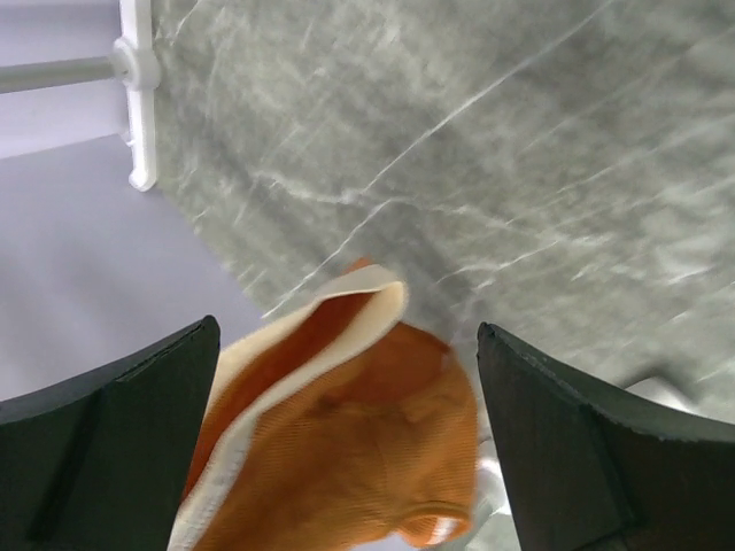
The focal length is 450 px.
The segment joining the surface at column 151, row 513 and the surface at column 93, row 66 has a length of 54.3 cm.
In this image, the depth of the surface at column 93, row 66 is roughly 48.9 cm.
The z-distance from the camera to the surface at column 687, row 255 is 23.8 cm.
